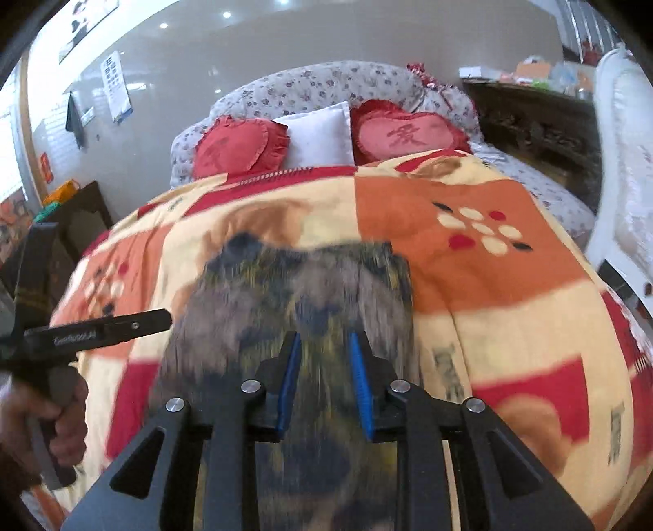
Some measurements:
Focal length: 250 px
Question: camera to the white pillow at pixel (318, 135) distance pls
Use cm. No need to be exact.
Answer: roughly 72 cm

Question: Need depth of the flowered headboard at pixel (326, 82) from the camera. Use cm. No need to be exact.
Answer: roughly 74 cm

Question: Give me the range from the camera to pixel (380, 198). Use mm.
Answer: roughly 316 mm

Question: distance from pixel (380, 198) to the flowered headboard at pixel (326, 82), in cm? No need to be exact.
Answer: roughly 75 cm

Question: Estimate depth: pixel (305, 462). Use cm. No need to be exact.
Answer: roughly 11 cm

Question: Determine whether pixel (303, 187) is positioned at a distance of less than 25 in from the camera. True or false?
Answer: true

